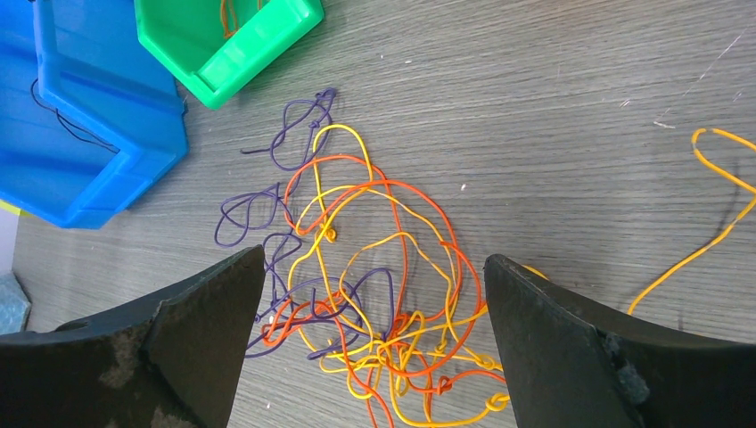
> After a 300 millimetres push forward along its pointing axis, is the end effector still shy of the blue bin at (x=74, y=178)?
no
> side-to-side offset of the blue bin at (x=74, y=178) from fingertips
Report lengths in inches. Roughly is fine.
Estimate: 12 inches to the left.
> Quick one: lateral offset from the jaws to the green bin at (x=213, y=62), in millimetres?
121 millimetres to the left, approximately.
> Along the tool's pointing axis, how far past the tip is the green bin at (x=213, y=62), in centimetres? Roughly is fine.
About 18 centimetres, forward only.
